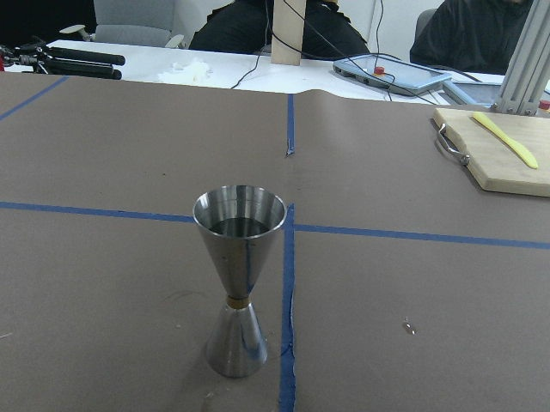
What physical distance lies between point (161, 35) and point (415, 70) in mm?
1465

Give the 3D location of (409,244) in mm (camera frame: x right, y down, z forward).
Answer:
(127, 34, 380)

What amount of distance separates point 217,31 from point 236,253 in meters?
1.379

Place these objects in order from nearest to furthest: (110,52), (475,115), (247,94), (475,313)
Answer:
(475,313) → (475,115) → (247,94) → (110,52)

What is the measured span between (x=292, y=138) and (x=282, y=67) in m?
0.770

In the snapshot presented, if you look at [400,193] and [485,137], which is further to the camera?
[485,137]

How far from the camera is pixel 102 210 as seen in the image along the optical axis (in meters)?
0.390

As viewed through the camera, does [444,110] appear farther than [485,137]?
Yes

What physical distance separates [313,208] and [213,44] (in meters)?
1.151

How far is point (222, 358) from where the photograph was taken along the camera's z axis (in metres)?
0.252

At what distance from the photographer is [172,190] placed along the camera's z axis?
0.430m

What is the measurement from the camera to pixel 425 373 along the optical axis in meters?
0.265

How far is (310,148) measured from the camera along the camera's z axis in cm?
53.8

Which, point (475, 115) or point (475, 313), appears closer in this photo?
point (475, 313)

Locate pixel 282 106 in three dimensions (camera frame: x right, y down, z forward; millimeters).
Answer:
(11, -170, 665)

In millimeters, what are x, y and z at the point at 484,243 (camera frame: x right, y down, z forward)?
(203, 34, 389)

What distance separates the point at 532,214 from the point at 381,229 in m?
0.183

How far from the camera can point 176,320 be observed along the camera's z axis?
0.942 feet

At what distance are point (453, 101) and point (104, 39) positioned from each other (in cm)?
183.1

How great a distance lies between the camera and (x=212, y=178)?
17.90 inches

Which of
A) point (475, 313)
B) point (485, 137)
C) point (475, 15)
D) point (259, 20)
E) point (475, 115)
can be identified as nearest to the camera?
point (475, 313)

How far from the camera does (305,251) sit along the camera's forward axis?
361mm

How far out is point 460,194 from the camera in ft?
1.525
